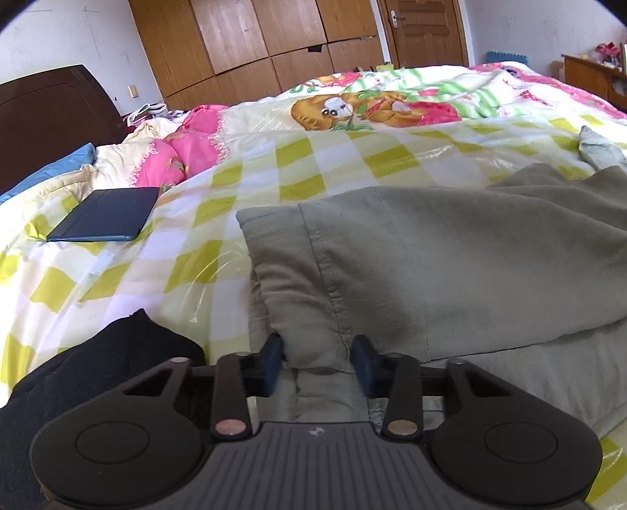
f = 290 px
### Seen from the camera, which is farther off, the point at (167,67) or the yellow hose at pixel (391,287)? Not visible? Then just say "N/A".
N/A

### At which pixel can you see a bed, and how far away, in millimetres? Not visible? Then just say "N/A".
(321,157), 369mm

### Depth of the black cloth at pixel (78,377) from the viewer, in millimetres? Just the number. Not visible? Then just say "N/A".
131

